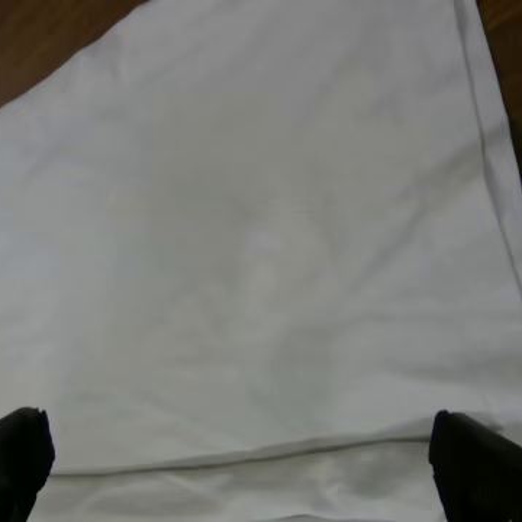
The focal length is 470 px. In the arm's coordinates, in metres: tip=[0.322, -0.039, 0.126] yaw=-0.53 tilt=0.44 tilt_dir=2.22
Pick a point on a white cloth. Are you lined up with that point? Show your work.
White cloth: pixel (208, 266)
Going straight down, the gripper lands at: (361, 265)
Gap right in the image ≈ -0.080 m
Gap up in the image ≈ -0.011 m
Image right, in the arm's axes = (cos(yaw), sin(yaw)) = (cos(-0.53), sin(-0.53)) = (0.863, -0.506)
Image up, in the arm's axes = (-sin(yaw), cos(yaw)) = (0.506, 0.863)
Move = gap right * image right + gap up * image up = -0.080 * (0.863, -0.506) + (-0.011) * (0.506, 0.863) = (-0.075, 0.031) m
Goal = tip + move = (0.322, -0.039) + (-0.075, 0.031) = (0.247, -0.008) m
Length of the move = sqrt((-0.075)^2 + 0.031^2) = 0.081 m
Lined up (within 0.02 m)? 0.081 >= 0.02, so no
